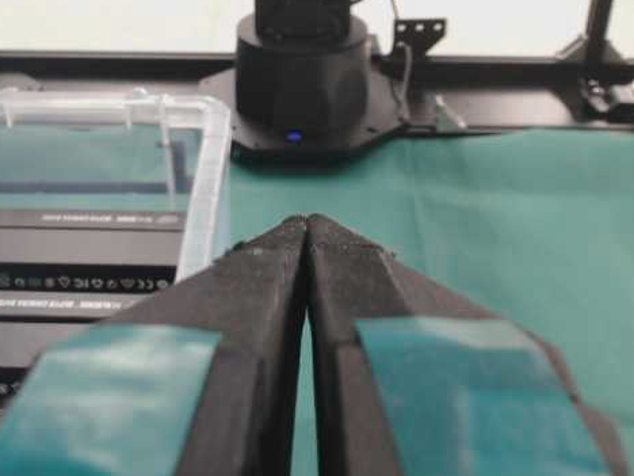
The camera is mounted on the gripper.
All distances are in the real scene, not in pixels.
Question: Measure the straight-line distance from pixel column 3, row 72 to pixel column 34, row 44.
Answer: Just about 181.8 cm.

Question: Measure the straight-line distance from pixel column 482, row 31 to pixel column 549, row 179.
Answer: Just about 177.5 cm.

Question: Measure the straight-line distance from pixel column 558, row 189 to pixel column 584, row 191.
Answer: Just about 1.8 cm.

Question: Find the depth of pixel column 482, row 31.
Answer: Somewhere near 228.9 cm.

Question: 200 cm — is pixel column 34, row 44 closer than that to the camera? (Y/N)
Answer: N

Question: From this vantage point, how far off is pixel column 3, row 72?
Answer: Around 76.6 cm.

